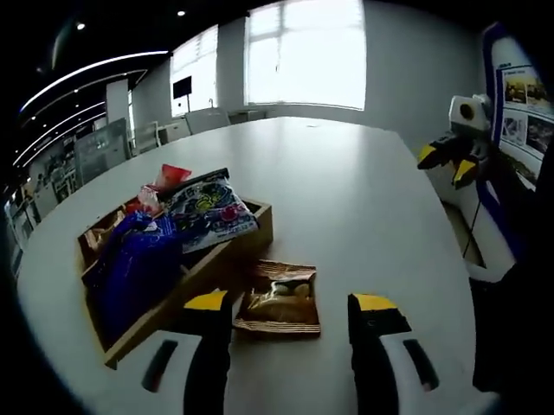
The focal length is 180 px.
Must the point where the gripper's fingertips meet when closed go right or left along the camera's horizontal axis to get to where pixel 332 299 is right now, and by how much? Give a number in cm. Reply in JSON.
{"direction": "right", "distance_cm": 4.2}

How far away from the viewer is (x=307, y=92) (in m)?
1.954

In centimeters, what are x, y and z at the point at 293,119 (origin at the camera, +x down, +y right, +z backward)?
(-75.6, 4.8, -137.9)

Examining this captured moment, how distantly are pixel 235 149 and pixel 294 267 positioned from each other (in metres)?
0.493

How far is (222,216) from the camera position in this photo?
0.470ft

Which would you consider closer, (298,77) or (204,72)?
(298,77)

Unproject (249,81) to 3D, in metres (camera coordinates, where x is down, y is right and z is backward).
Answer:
(-1.917, -0.556, -2.164)

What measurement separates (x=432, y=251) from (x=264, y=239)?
21.4 centimetres

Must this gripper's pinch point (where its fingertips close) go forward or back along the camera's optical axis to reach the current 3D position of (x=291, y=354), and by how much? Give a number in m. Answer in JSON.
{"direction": "back", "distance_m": 0.025}

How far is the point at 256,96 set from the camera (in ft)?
7.412

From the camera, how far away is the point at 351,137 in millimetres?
767

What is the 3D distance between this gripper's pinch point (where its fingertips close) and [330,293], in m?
0.051

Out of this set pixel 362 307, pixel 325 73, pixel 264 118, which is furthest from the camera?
pixel 264 118

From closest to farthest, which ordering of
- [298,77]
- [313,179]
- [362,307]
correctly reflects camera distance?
[362,307], [313,179], [298,77]

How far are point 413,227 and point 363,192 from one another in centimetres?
11.4

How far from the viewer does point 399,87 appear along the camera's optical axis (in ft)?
4.451

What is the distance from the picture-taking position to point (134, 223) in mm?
111

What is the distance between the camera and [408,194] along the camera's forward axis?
30.4 centimetres

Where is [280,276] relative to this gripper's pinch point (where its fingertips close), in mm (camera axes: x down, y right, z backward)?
(7, -4, -28)

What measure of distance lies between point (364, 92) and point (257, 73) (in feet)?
4.998

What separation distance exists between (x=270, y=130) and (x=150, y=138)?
8.313 feet

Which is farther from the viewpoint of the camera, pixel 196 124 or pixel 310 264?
pixel 196 124

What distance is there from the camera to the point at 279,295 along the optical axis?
0.134 metres

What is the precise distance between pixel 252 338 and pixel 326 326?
5.8 centimetres

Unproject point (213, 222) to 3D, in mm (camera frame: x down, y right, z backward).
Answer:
(10, -60, -139)

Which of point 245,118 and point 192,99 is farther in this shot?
point 192,99

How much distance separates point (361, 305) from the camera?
81 millimetres
